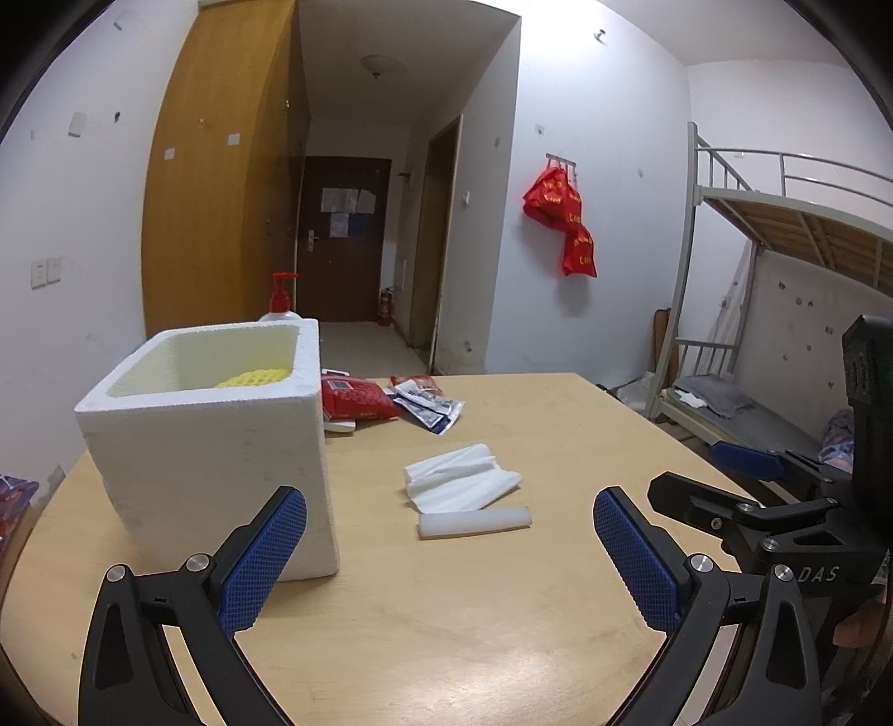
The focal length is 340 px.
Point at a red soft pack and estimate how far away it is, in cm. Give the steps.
Pixel: (349, 399)
Opposite edges: (360, 378), (360, 419)
Span in the image = 419 - 378 = 41 px
True span ~ 5.5 cm
Distance = focal length * true span / span in the image = 340 * 5.5 / 41 = 45.6 cm
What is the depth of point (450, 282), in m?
2.248
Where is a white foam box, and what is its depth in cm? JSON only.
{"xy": [190, 457], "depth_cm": 15.2}
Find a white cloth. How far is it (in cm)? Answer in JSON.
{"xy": [466, 479], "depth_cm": 35.6}
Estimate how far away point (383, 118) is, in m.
3.043
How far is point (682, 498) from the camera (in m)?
0.114
